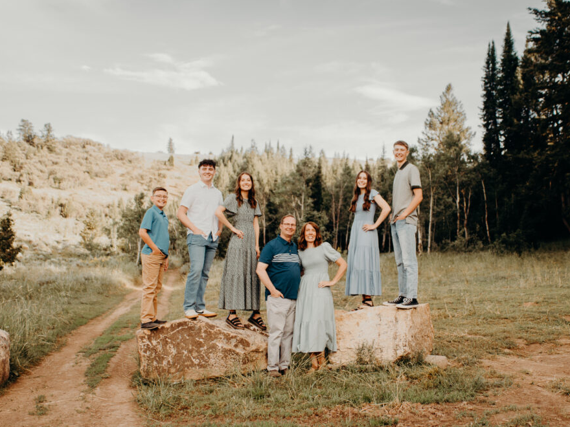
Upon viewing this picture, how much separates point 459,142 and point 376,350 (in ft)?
99.7

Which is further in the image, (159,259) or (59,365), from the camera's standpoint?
(59,365)

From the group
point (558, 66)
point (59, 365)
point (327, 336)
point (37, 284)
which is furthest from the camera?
point (558, 66)

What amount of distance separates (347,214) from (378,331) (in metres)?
42.4

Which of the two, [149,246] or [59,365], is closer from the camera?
[149,246]

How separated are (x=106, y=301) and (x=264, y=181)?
35.8 meters

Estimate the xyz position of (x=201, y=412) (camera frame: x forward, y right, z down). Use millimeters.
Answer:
(5089, -1088, 2594)

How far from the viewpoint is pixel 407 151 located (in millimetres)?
6286

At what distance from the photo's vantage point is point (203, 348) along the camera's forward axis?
20.5 feet

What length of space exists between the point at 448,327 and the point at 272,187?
43.1 m

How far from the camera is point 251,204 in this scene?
6.47 metres

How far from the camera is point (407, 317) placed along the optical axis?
615cm

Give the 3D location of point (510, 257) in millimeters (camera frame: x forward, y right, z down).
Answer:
(20230, 12005, 2358)

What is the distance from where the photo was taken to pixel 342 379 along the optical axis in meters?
5.63

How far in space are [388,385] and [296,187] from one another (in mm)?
35312

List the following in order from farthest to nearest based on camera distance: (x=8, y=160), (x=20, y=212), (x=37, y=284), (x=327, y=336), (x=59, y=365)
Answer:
(x=8, y=160)
(x=20, y=212)
(x=37, y=284)
(x=59, y=365)
(x=327, y=336)

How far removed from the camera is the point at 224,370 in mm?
6191

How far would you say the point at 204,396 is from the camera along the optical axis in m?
5.48

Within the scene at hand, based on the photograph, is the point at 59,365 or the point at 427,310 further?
the point at 59,365

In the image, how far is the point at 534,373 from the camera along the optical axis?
221 inches

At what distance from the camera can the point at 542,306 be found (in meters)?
9.75

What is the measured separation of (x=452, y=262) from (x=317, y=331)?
59.9ft

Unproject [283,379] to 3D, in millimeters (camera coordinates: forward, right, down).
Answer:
(5711, -19, 2445)
